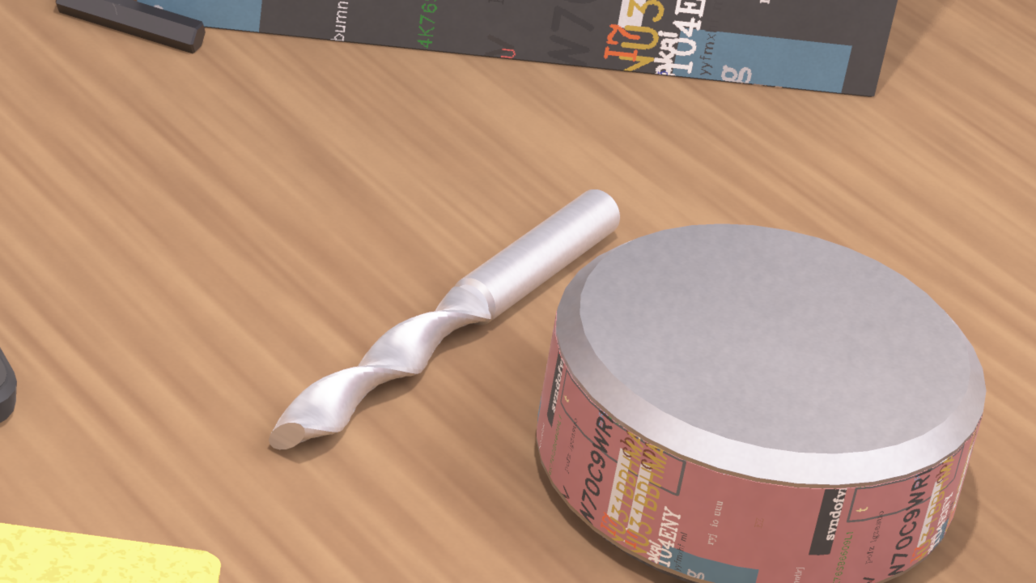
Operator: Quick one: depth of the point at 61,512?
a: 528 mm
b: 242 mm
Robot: a
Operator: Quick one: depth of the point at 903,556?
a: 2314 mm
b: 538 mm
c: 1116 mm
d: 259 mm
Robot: b
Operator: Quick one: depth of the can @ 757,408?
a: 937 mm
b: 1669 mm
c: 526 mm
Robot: c
